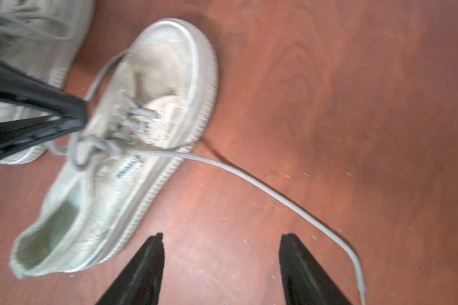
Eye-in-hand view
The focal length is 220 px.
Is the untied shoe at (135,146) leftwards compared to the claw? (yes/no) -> yes
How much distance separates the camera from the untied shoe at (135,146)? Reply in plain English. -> From where the picture was taken, the untied shoe at (135,146) is about 196 mm away.
